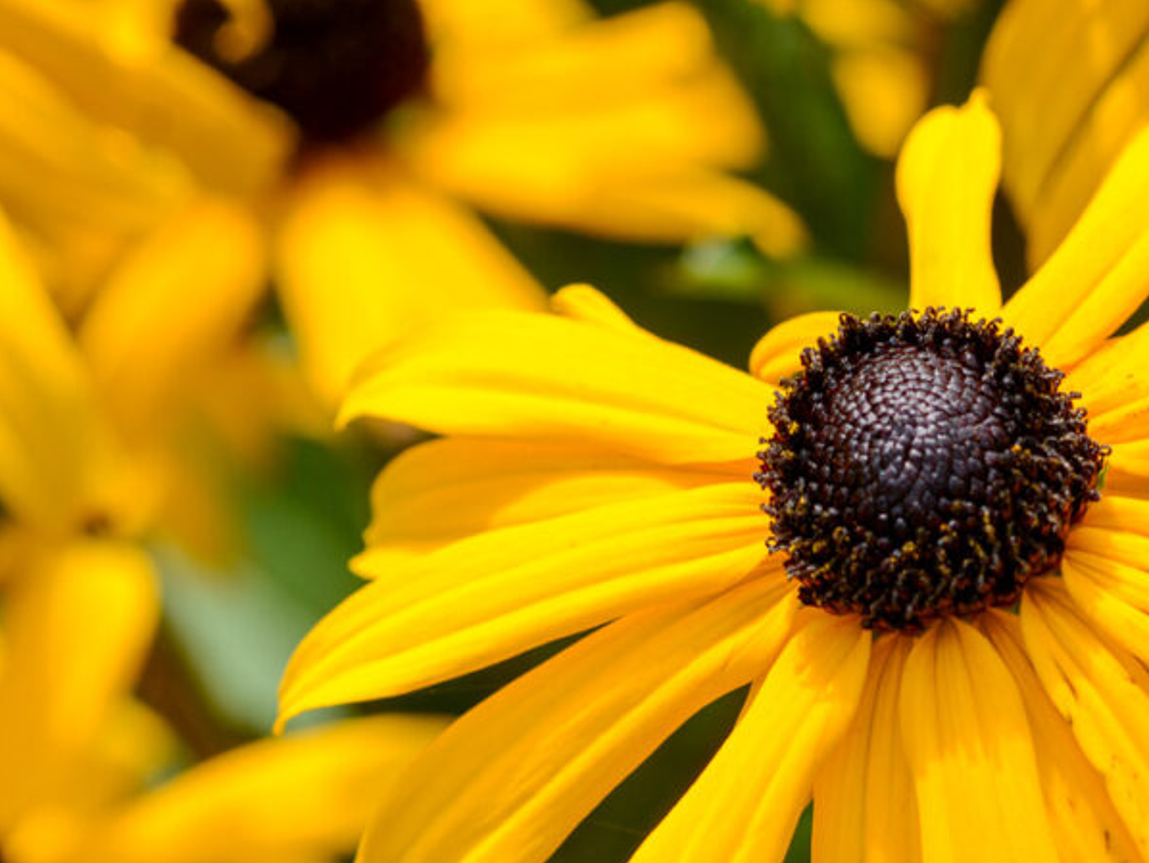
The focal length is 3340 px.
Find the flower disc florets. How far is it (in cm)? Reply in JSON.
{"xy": [921, 469], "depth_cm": 16.1}
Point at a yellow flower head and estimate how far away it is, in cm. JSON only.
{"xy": [462, 125], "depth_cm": 24.3}
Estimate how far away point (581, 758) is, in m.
0.161
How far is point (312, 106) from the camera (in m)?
0.239
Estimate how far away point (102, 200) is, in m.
0.208
